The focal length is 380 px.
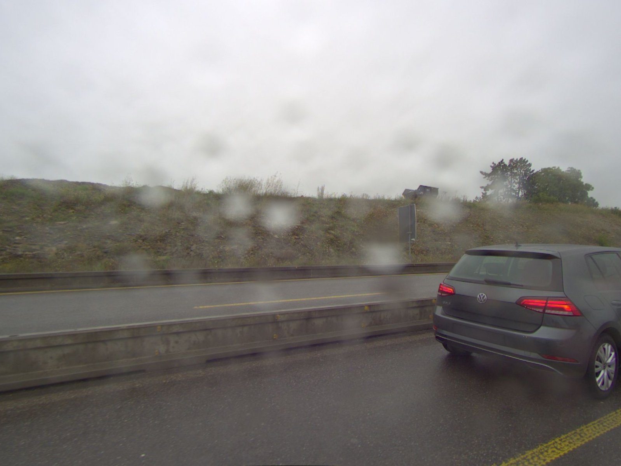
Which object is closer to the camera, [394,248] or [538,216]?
[394,248]

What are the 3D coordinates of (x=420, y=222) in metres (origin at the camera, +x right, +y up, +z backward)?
(9.05, 0.84, -31.82)

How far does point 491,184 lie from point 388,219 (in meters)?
52.7

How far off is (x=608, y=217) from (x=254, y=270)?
57.8 m

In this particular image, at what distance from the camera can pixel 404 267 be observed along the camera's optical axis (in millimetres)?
16823

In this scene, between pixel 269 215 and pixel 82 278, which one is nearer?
pixel 82 278

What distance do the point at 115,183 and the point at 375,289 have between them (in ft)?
58.7

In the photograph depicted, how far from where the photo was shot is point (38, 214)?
17.4 meters

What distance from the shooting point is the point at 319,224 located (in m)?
25.5

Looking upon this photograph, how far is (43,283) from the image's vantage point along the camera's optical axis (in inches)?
385

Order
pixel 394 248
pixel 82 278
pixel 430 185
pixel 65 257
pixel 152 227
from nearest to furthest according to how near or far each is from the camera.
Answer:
pixel 82 278, pixel 65 257, pixel 152 227, pixel 394 248, pixel 430 185

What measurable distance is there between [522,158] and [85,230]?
76.5 m

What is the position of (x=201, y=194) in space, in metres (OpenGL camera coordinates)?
(-7.12, 2.39, -24.69)

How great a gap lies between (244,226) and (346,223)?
8.13 metres

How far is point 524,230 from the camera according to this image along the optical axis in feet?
126

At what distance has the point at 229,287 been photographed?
34.5 feet

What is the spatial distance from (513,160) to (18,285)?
81.1 m

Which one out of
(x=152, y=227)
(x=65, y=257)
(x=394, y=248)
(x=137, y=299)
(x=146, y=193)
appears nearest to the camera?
(x=137, y=299)

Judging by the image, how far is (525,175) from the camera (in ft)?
237

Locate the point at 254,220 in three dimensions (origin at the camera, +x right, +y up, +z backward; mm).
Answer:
(-3460, 728, -23433)

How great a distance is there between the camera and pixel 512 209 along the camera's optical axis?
144 ft

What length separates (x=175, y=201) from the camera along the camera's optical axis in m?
22.6

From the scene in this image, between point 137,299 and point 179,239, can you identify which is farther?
point 179,239
